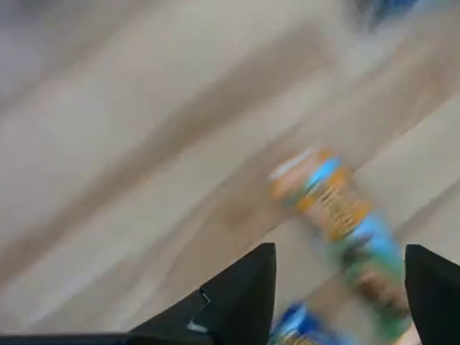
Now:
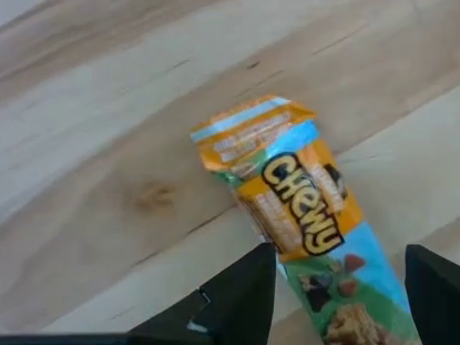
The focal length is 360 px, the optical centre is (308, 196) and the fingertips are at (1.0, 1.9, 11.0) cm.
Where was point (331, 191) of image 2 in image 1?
[348, 198]
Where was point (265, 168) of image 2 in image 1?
[309, 190]
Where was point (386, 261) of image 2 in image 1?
[385, 233]
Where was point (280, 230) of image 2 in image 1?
[321, 225]
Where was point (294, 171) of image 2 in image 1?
[326, 189]
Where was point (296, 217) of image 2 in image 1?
[329, 216]
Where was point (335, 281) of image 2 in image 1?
[354, 250]
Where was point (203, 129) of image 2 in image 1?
[274, 171]
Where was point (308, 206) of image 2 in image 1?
[335, 209]
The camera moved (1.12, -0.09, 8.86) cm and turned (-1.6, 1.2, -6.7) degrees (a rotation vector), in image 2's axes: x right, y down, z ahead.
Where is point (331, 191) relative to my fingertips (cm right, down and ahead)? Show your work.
Same point in image 1: (348, 198)
Lens distortion: small
Without the rotation = (348, 198) rotated by (1.6, -1.2, 6.7) degrees = (340, 192)
Disparity in x = 340 - 331 = 9 px, too small to triangulate
Depth ≈ 11.6 cm
Right of the camera = (x - centre x) * depth / focal length = (331 - 308) * 11.6 / 360 = 0.7 cm
Down from the camera = (y - centre y) * depth / focal length = (191 - 196) * 11.6 / 360 = -0.2 cm
Offset = (right, down, depth) - fingertips = (0.7, -0.2, 11.6) - (1.0, 1.9, 11.0) = (-0.3, -2.1, 0.6) cm
Between the fingers? maybe
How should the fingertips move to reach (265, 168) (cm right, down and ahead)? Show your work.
Same point in image 1: (309, 190)
Lens distortion: small
Without the rotation = (309, 190) rotated by (1.6, -1.2, 6.7) degrees = (303, 180)
Disparity in x = 303 - 265 = 38 px
Pixels from centre = 303 - 308 = -5 px
Depth = (focal length * move right - pixels from centre * move ahead) / disparity = (360 * 1.12 - (-5) * 8.86) / 38 = (403.2 - (-44.3)) / 38 = 447.5 / 38 = 11.8 cm
Right of the camera = (x - centre x) * depth / focal length = (265 - 308) * 11.8 / 360 = -1.4 cm
Down from the camera = (y - centre y) * depth / focal length = (168 - 196) * 11.8 / 360 = -0.9 cm
Offset = (right, down, depth) - fingertips = (-1.4, -0.9, 11.8) - (1.0, 1.9, 11.0) = (-2.4, -2.8, 0.8) cm
Between the fingers? no
